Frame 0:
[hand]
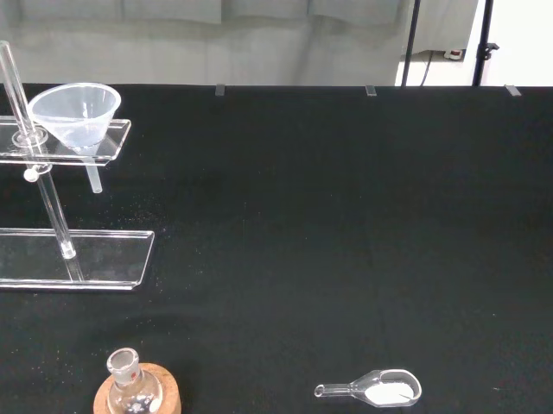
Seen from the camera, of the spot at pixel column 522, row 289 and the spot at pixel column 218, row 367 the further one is the spot at pixel column 522, row 289.
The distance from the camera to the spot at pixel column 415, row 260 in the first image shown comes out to 701 mm.
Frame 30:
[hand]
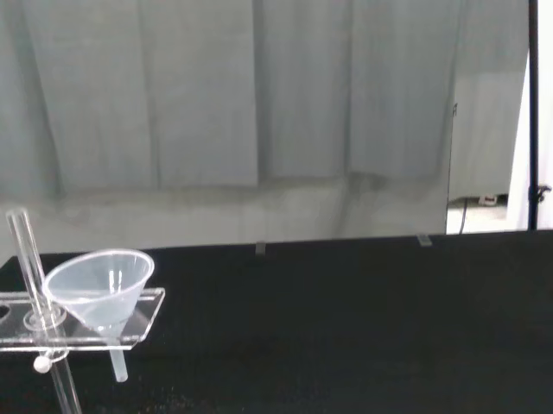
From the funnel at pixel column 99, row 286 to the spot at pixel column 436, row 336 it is 453 mm.
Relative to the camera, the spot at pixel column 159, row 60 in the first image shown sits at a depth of 1421 mm.
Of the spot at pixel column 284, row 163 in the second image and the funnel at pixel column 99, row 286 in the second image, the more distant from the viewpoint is the spot at pixel column 284, row 163 in the second image.
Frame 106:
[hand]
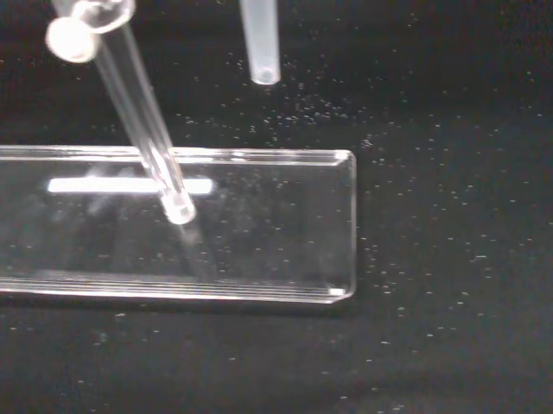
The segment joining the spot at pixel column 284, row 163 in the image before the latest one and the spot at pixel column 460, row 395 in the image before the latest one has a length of 780 mm.
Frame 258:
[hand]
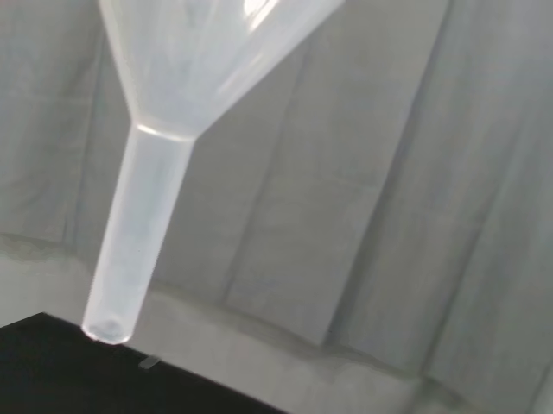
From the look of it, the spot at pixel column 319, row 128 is 1103 mm from the camera.
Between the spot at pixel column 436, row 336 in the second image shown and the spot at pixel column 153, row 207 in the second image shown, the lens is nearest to the spot at pixel column 436, row 336 in the second image shown.
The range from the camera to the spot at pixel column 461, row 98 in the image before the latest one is 351 mm.
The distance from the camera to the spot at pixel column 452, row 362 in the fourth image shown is 1102 mm.
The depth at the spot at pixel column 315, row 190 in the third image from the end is 1337 mm.
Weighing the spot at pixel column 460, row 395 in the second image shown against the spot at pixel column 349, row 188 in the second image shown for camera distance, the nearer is the spot at pixel column 460, row 395 in the second image shown.
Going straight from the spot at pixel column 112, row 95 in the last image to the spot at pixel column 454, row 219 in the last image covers 801 mm.
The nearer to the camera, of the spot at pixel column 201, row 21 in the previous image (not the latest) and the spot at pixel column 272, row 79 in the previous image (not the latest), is the spot at pixel column 272, row 79 in the previous image (not the latest).
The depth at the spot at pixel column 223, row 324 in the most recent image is 1223 mm.
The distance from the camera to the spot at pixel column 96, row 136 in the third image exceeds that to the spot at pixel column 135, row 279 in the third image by 63 mm.
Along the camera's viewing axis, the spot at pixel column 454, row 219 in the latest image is 1077 mm out.
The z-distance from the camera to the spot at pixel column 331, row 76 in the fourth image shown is 1088 mm.
